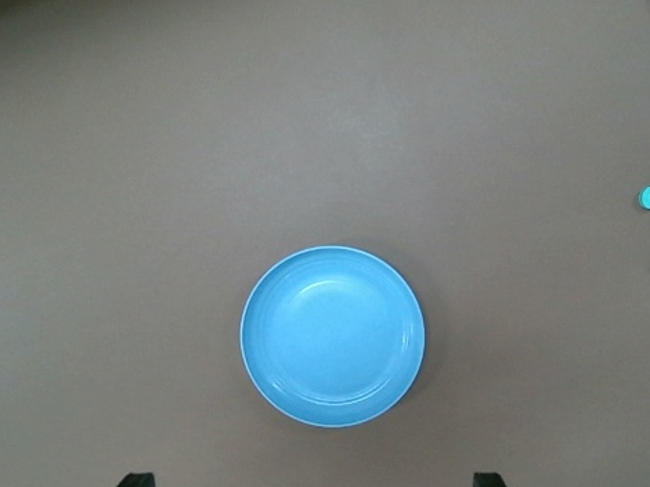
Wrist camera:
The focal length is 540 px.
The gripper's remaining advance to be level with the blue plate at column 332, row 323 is 42.5 cm.
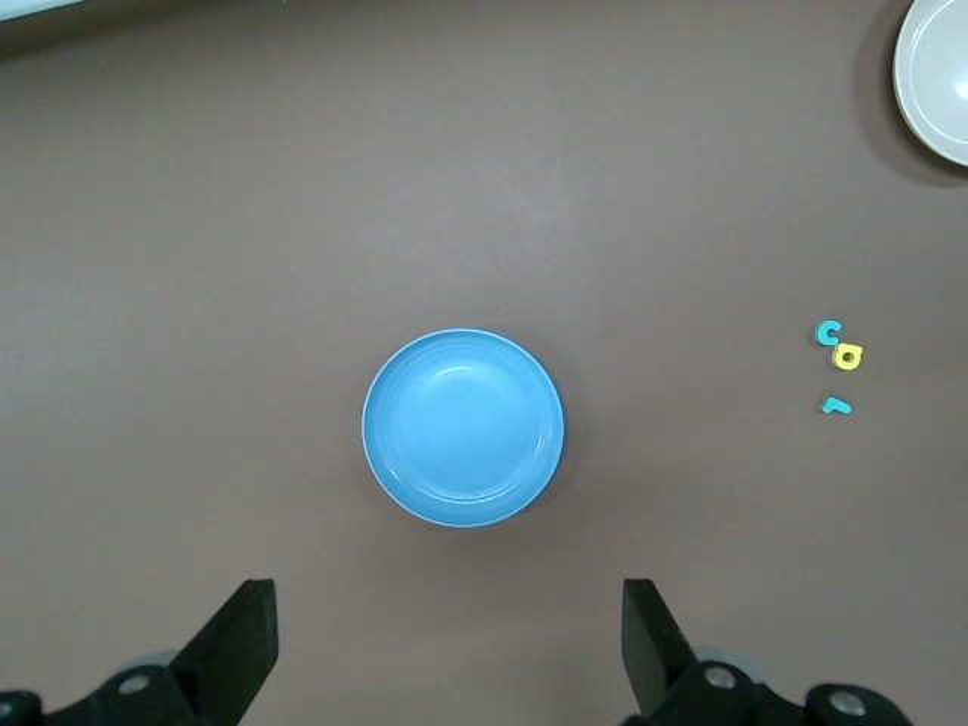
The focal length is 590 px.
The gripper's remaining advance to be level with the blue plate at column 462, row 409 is 42.5 cm.
